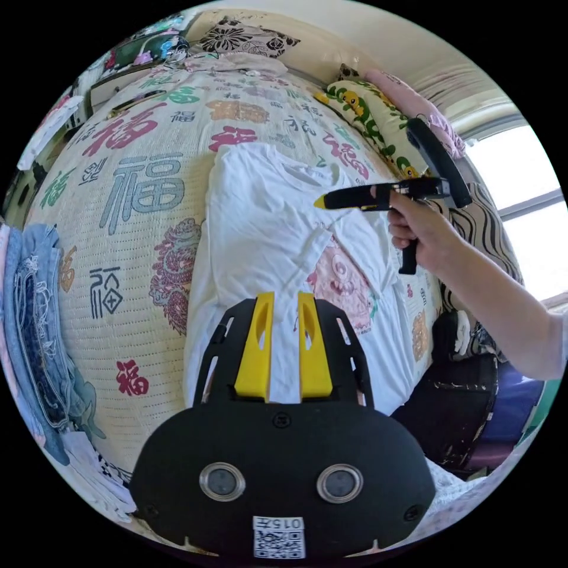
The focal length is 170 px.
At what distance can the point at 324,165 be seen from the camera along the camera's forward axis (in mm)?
347

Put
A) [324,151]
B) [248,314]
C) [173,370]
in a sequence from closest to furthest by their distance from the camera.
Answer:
1. [248,314]
2. [173,370]
3. [324,151]

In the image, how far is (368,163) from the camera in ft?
1.67

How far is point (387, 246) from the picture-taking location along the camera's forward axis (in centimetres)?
39.9

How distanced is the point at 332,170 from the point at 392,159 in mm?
671

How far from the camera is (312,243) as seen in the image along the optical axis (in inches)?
11.04

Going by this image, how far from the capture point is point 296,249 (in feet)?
0.86

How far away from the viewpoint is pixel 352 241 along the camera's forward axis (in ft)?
1.09

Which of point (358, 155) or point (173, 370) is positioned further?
point (358, 155)

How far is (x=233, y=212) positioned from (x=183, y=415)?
0.25 m

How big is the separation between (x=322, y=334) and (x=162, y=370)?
0.20 metres

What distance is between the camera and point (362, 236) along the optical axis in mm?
353

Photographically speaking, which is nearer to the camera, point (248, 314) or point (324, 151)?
point (248, 314)

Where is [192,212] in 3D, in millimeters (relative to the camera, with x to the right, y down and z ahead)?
(-131, -109, 198)

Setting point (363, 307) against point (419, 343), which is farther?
point (419, 343)

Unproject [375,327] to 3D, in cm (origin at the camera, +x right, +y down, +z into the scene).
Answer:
(19.6, 8.1, 32.5)

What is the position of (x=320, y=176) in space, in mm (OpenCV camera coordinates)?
(81, -263, 327)

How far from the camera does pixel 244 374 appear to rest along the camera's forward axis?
0.07 meters

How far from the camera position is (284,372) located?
0.727 feet

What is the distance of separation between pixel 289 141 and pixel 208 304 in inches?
16.47

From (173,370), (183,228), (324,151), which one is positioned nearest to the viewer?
(173,370)

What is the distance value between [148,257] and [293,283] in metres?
0.21

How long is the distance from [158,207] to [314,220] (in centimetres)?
26.2
